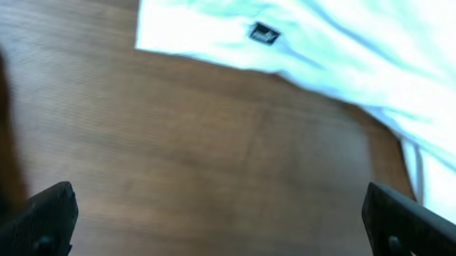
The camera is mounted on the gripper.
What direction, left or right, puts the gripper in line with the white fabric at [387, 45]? right
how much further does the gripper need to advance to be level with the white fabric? 4.7 in
